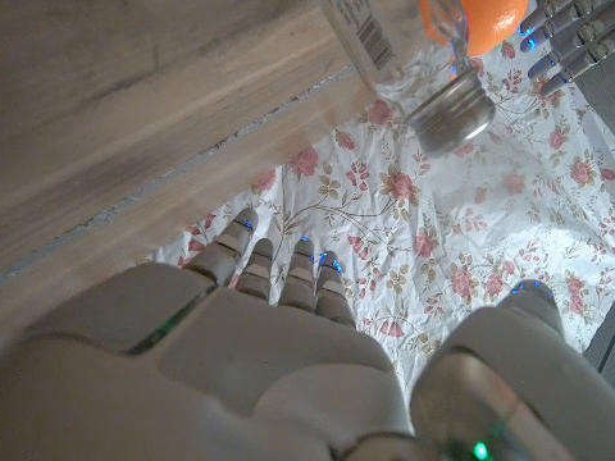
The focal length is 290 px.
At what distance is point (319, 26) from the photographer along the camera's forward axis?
185mm

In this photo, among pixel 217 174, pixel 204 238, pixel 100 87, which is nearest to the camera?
pixel 100 87

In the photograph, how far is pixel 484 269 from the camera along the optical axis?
60.9 centimetres

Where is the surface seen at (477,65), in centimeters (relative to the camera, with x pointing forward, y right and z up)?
(75.3, 46.4, 41.3)

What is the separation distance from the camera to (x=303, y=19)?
0.545 feet

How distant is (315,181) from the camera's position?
557 millimetres

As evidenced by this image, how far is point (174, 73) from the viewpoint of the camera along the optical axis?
139mm

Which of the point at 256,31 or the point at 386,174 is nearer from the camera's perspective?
the point at 256,31

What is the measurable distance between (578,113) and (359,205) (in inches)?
29.86

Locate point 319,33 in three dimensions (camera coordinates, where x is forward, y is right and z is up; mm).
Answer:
(194, 9, 120)

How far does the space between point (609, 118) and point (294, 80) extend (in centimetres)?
211.2

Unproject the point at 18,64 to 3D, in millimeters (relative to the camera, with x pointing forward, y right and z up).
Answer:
(93, -82, 44)

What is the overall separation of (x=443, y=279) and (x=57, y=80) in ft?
2.06

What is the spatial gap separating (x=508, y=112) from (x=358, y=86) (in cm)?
62.2

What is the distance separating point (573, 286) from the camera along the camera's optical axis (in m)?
0.71

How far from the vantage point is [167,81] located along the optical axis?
14.0 cm

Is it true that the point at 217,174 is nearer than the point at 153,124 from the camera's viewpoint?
No

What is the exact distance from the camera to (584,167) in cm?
76.4

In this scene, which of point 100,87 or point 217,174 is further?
point 217,174

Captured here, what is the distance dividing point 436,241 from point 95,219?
0.57 m

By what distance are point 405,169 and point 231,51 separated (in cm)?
51.1

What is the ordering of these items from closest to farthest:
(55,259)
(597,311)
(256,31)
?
(256,31)
(55,259)
(597,311)

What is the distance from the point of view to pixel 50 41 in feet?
0.30
